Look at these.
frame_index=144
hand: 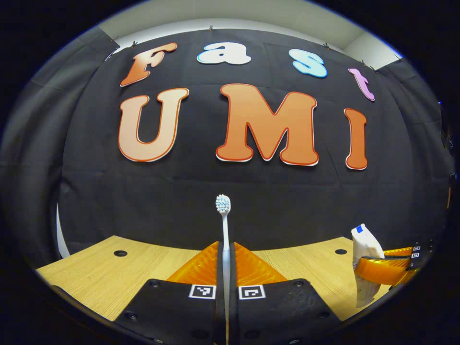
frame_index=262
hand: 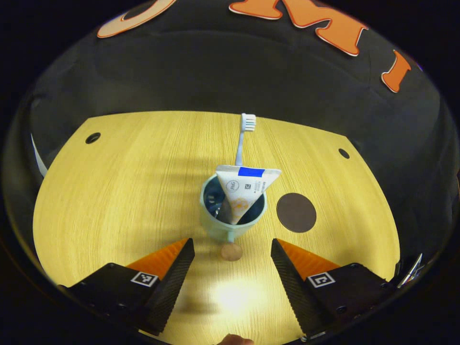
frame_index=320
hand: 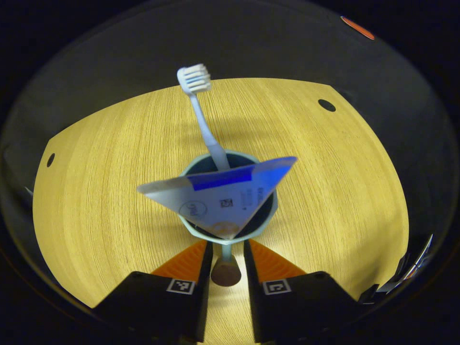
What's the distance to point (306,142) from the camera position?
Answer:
Point (306,142) sits about 0.268 m away.
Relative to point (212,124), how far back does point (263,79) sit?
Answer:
By about 0.084 m.
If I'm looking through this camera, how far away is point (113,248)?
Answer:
Maybe 0.179 m.
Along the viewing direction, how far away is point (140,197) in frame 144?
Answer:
Close to 0.506 m.
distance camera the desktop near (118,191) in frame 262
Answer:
The camera is 0.267 m from the desktop near (118,191) in frame 262.
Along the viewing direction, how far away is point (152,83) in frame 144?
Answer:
Approximately 0.488 m.
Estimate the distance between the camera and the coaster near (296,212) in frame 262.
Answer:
About 0.294 m.
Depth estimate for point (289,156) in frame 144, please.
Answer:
Depth: 0.521 m.
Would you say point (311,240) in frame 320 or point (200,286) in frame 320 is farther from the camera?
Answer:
Point (311,240) in frame 320 is more distant.
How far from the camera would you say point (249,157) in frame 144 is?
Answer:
It's 0.515 m away.
